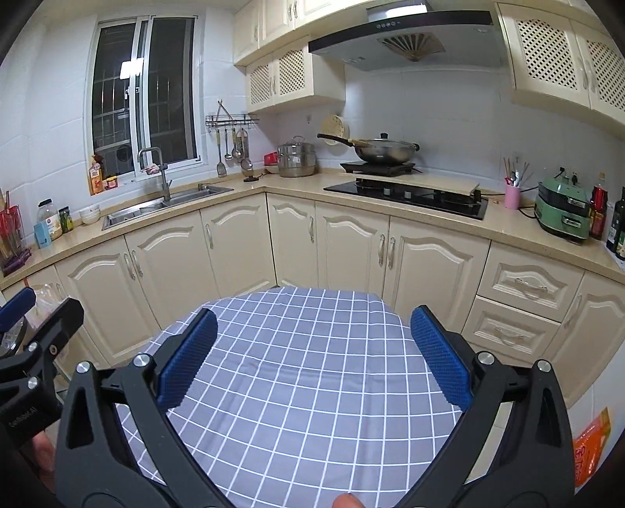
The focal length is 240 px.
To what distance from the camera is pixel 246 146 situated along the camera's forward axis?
184.0 centimetres

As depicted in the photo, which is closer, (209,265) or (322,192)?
(322,192)

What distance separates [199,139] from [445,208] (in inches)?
67.33

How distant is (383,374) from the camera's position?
32.3 centimetres

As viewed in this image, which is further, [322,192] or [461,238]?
[322,192]

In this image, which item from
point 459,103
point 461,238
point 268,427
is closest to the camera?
point 268,427

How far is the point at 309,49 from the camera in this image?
3.122 feet

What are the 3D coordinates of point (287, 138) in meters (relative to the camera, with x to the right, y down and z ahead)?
(-0.233, -0.897, 1.948)

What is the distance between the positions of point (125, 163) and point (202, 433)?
5.886 ft

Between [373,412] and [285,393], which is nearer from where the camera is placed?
[373,412]

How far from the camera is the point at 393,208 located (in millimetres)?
883

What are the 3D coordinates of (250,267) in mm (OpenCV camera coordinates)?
(-404, 163, 1489)

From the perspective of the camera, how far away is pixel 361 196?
1.046m

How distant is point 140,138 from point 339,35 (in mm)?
1467

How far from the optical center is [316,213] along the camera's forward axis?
1.197 m

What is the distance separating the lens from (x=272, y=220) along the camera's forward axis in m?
1.469

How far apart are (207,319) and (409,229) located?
87.6cm

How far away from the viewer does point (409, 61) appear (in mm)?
1002

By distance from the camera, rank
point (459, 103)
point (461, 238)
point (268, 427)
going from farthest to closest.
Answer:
point (459, 103) > point (461, 238) > point (268, 427)

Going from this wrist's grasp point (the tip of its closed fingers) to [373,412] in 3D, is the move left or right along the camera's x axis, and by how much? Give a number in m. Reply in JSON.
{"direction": "right", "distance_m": 0.081}

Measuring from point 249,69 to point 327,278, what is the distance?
69.34 inches

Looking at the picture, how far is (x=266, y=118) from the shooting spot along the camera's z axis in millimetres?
1895

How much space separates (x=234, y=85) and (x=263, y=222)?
121.5cm

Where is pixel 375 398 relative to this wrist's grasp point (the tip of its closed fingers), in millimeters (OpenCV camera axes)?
(87, 188, 155)

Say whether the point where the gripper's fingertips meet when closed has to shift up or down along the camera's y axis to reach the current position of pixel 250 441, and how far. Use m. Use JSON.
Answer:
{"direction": "down", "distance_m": 0.225}

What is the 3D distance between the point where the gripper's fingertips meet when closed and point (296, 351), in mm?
300

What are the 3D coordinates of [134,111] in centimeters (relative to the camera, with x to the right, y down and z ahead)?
(-128.5, -93.0, 117.6)
